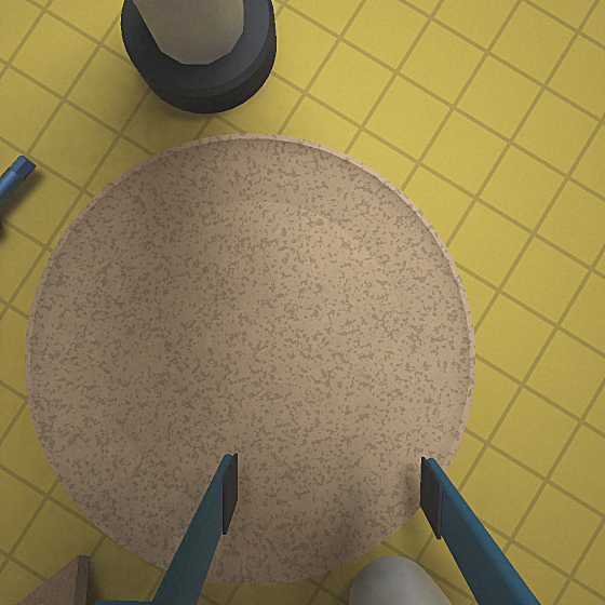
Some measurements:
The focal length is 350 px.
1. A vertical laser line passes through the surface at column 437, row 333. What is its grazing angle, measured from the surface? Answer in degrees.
65
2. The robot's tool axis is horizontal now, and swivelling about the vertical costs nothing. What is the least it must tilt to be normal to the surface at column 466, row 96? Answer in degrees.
90
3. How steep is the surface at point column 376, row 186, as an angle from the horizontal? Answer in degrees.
42
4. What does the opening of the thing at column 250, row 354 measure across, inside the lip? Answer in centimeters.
25
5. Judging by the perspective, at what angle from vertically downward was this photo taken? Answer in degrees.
2
